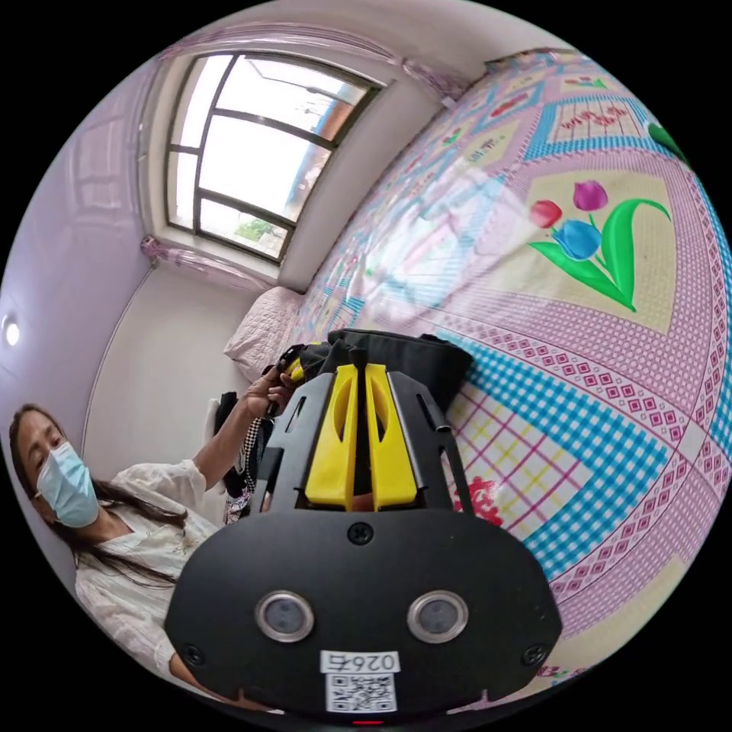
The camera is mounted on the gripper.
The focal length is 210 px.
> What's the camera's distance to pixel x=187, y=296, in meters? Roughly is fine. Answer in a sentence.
The camera sees pixel x=187, y=296 at a depth of 1.97 m.
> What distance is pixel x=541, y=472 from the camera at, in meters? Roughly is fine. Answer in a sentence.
Pixel x=541, y=472 lies at roughly 0.14 m from the camera.
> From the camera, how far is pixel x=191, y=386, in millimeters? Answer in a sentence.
Seen from the camera, pixel x=191, y=386 lies at a depth of 1906 mm.
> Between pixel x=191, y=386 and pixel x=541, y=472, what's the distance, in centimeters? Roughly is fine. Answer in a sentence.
A straight line from pixel x=191, y=386 to pixel x=541, y=472 would be 273 cm long.
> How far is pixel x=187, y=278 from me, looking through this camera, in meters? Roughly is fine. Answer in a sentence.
Relative to the camera, pixel x=187, y=278 sits at a depth of 1.97 m.
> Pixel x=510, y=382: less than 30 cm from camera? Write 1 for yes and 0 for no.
1
